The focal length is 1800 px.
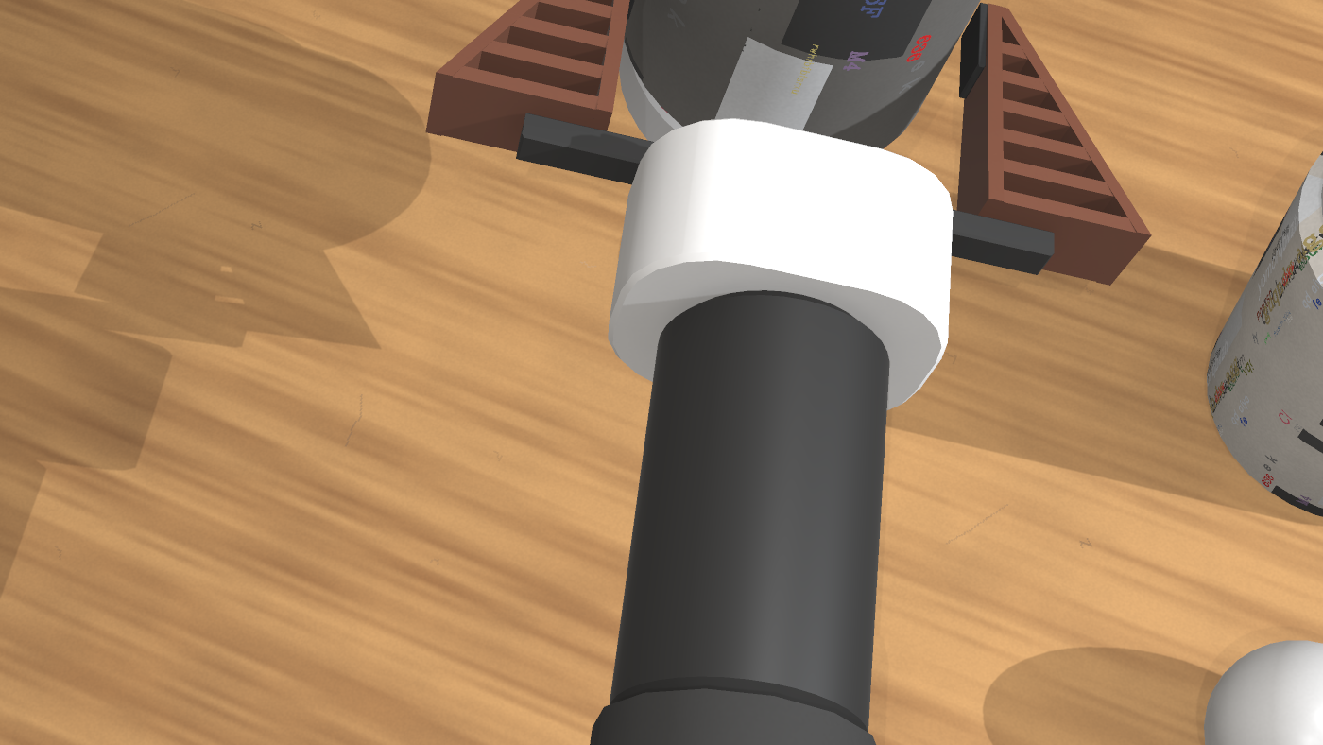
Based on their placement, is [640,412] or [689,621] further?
[640,412]

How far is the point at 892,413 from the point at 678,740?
0.216 metres

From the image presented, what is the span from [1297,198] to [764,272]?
6.43 inches

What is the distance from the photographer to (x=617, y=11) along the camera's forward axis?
14.35 inches

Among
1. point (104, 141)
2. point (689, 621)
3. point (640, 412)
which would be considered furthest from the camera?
point (104, 141)

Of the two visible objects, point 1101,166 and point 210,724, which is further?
point 210,724

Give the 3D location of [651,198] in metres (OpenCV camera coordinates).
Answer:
(-0.002, -0.033, 0.336)

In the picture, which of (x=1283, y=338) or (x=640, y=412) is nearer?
(x=1283, y=338)

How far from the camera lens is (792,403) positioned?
313 millimetres

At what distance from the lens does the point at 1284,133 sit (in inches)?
20.84

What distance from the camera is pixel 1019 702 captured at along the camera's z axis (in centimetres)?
44.5

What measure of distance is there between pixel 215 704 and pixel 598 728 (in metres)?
0.178

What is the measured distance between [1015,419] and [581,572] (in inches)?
4.87

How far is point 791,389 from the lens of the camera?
1.030ft

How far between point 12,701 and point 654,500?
214 mm

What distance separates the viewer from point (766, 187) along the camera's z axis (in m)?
0.329

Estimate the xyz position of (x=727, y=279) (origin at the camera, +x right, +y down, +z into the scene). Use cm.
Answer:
(1.2, -1.7, 32.6)

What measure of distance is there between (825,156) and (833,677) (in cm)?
9.9

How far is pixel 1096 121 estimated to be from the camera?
531mm

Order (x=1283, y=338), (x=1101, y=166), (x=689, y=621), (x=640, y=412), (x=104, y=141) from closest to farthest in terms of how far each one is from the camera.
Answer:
(x=689, y=621), (x=1101, y=166), (x=1283, y=338), (x=640, y=412), (x=104, y=141)

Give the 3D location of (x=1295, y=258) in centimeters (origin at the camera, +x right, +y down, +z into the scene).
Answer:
(14.6, -2.6, 41.5)

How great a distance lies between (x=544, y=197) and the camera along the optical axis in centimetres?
51.7

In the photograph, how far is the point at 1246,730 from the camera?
406mm
